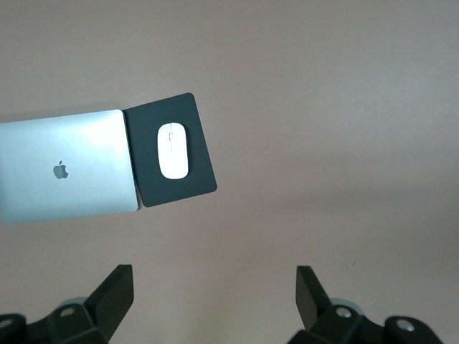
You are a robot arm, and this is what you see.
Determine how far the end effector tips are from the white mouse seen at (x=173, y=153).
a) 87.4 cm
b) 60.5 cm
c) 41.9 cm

c

